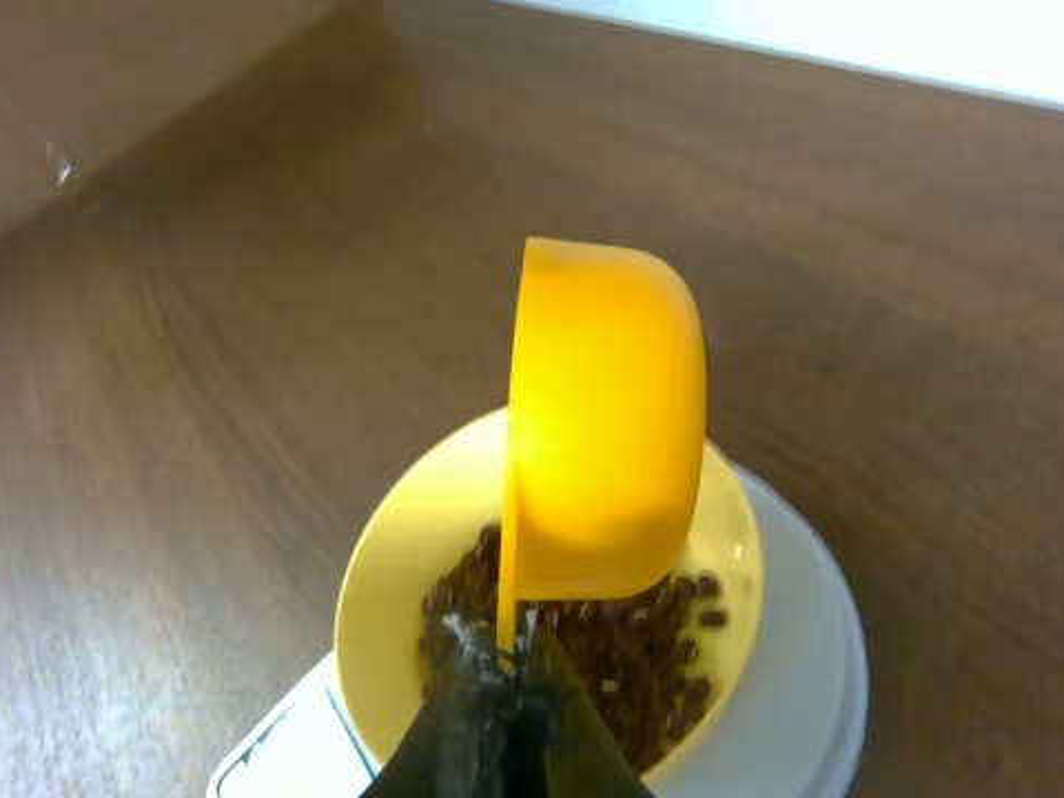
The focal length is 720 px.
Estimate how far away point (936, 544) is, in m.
0.243
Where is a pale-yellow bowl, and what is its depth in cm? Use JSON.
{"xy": [444, 499], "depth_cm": 23.6}
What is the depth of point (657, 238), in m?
0.391
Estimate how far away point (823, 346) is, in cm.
30.8
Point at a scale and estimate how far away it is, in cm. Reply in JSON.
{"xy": [779, 752], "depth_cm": 18.8}
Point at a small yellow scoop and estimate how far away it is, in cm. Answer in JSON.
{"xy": [606, 362], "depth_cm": 10.3}
